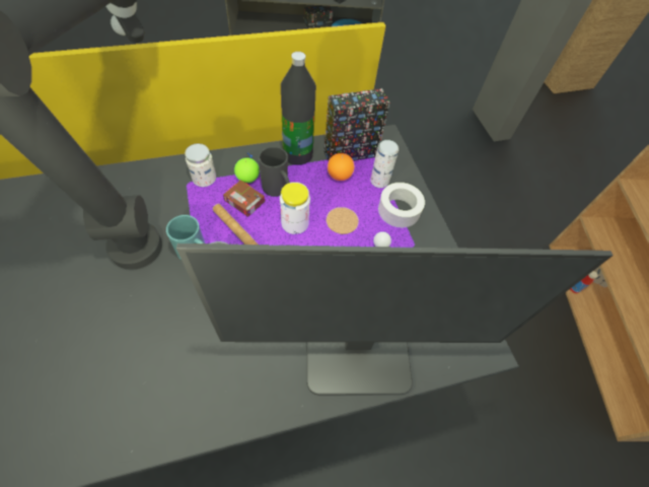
Compute the depth of the can @ (383, 163) in camera coordinates.
A) 71.4 in B) 41.2 in C) 123.7 in D) 214.2 in
B
If you measured straight from the can @ (383, 163) to the box @ (355, 124) with a ruler, what would you get?
A) 7.6 in B) 5.1 in C) 3.4 in D) 11.3 in
B
How far is it from the mug @ (273, 174) over to the coaster @ (342, 220)?
A) 8.4 in B) 4.1 in C) 17.2 in D) 2.0 in
A
Compare the coaster @ (342, 220) with the point at (634, 174): which one is closer to the camera?
A) the coaster @ (342, 220) B) the point at (634, 174)
A
Quick one: the box @ (355, 124) nearer the lens than the point at (442, 435)?
A) No B) Yes
B
If you measured straight from the point at (442, 435) to the point at (237, 196) with a ruler, what would you get?
A) 21.3 in B) 45.9 in C) 99.3 in
B
Estimate depth: the point at (237, 196).
A) 334.2 in B) 41.3 in C) 82.9 in D) 166.4 in
B
whats closer to the camera the point at (160, 444) or the mug @ (273, 174)
A) the point at (160, 444) B) the mug @ (273, 174)
A
